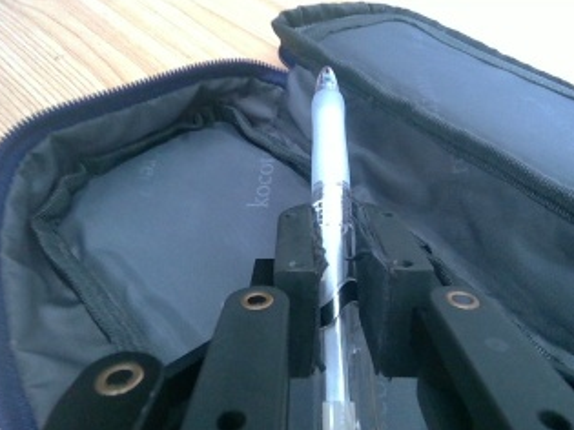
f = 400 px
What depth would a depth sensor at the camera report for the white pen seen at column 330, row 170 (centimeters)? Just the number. 11.7
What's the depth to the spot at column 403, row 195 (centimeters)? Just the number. 14.8
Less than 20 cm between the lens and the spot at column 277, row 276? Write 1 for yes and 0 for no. 1
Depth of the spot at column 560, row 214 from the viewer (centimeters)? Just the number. 11.1
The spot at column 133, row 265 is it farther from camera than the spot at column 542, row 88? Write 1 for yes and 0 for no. 0
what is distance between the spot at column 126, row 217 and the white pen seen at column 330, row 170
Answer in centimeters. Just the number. 8.3
